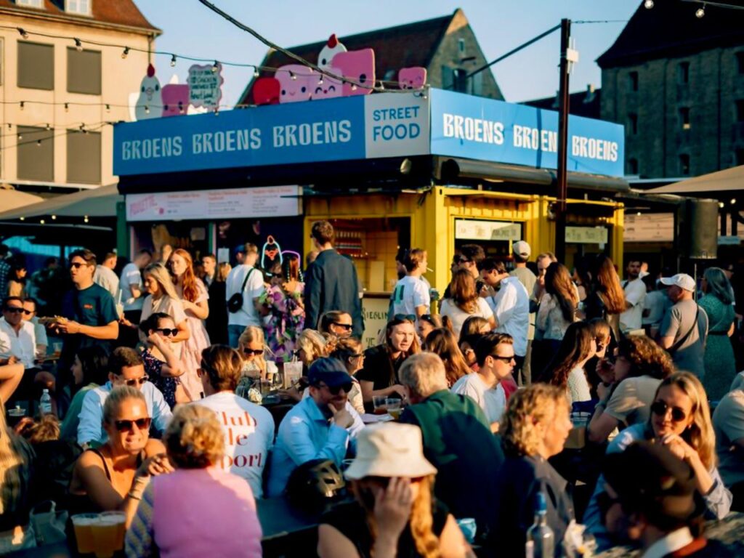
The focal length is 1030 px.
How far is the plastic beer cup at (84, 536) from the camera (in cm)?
407.0
